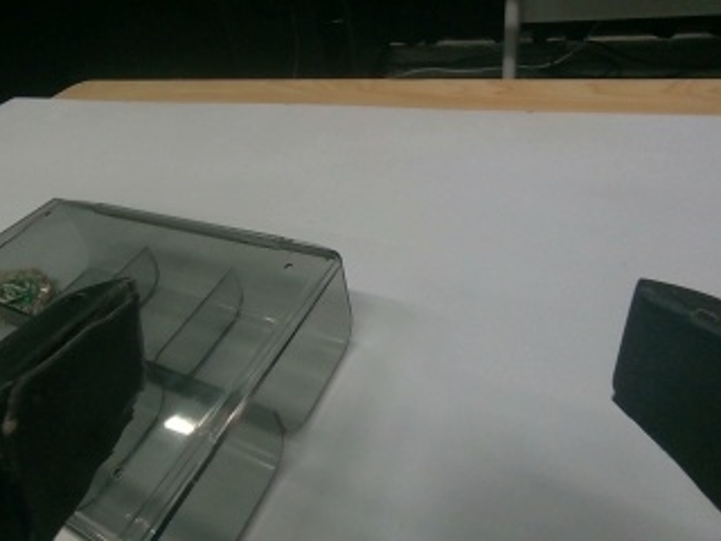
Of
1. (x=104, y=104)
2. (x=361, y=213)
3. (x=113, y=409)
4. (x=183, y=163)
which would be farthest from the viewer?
(x=104, y=104)

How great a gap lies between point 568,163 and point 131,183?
0.306m

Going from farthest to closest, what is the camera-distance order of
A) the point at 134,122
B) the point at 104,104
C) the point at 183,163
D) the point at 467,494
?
1. the point at 104,104
2. the point at 134,122
3. the point at 183,163
4. the point at 467,494

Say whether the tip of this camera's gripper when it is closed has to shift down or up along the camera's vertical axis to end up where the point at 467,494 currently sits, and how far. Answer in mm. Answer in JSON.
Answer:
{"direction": "down", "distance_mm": 69}

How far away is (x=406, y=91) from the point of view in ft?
1.497

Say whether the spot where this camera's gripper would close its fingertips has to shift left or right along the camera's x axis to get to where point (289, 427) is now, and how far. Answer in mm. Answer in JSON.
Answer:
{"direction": "left", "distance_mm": 29}

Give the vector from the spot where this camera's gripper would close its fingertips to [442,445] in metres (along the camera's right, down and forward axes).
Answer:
(0.029, 0.057, 0.069)

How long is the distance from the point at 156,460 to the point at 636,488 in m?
0.172

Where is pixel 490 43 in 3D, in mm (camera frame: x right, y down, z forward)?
(534, -940, 2063)

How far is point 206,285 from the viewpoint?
22.8 cm

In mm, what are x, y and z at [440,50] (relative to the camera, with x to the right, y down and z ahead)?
(335, -931, 2094)

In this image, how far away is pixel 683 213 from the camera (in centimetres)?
25.3

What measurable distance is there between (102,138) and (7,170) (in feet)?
0.286

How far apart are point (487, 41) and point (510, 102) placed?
1891mm

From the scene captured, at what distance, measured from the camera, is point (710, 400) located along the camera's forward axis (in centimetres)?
7.5

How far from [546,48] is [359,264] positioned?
1.973 meters

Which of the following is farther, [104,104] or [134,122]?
[104,104]

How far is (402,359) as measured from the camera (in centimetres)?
21.1

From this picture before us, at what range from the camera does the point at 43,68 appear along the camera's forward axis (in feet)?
2.986

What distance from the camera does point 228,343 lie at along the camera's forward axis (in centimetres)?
22.9

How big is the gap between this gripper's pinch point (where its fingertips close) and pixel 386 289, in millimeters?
131

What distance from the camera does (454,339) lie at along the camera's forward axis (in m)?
0.216

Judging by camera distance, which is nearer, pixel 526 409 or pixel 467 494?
pixel 467 494

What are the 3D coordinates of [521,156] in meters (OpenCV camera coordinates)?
(0.100, -0.071, 0.312)

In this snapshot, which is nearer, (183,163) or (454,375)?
(454,375)

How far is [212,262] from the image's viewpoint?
0.691 ft

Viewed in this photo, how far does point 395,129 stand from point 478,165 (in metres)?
0.080
